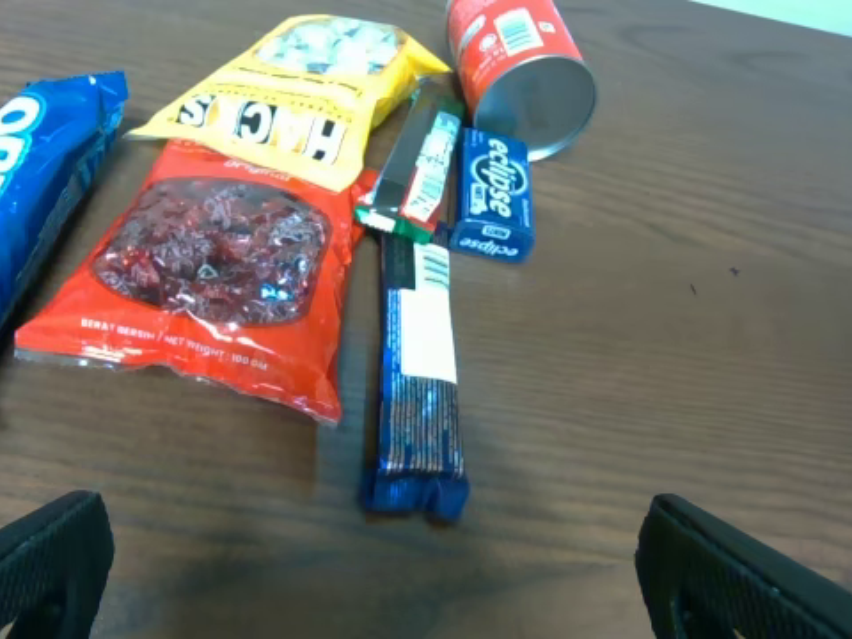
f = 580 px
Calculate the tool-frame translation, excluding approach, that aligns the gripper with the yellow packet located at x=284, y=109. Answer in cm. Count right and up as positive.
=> (-4.0, +4.2)
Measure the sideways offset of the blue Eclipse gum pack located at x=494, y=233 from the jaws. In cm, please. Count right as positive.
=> +6.0
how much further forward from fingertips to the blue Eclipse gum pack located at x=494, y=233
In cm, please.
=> 19.7
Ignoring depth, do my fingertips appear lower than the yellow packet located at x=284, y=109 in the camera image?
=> yes
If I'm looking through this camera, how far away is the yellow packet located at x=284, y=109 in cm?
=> 27.7
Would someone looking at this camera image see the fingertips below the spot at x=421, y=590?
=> no
